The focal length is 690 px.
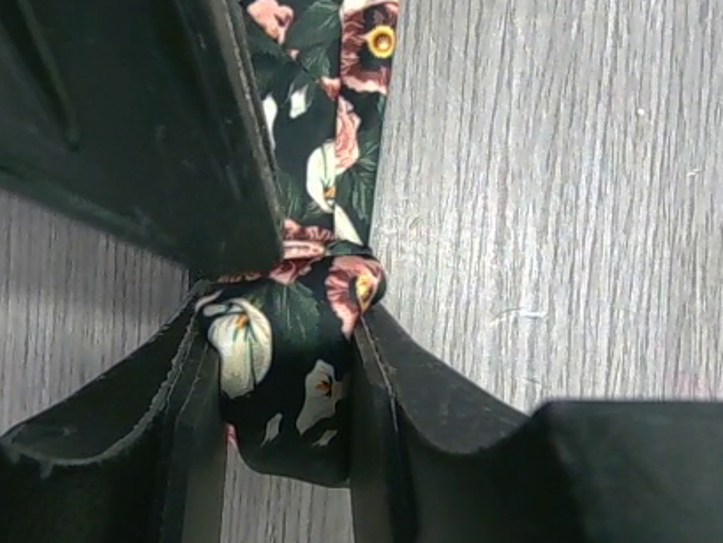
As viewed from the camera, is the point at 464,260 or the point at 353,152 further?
the point at 464,260

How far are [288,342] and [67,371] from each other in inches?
2.42

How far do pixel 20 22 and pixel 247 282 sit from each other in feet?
0.211

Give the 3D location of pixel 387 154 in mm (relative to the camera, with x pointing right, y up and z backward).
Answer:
(6, 26, -155)

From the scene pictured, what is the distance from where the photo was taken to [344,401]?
5.04 inches

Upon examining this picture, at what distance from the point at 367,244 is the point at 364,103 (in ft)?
0.094

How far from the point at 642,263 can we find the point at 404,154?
6.0cm

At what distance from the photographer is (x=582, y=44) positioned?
0.158 meters

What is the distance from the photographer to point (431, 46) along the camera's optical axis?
154mm

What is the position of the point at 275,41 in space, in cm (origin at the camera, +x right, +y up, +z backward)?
(-1.6, 4.3, -12.7)

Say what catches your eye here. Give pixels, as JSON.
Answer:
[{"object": "floral tie", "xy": [325, 2]}]

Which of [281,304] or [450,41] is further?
[450,41]

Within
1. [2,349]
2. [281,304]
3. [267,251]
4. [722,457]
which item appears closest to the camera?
[722,457]

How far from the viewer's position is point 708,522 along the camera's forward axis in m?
0.033

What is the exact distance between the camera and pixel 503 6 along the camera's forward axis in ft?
0.508

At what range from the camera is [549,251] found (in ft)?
0.528

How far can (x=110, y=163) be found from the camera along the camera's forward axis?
3.31 inches

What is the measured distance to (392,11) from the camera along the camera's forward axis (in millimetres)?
141
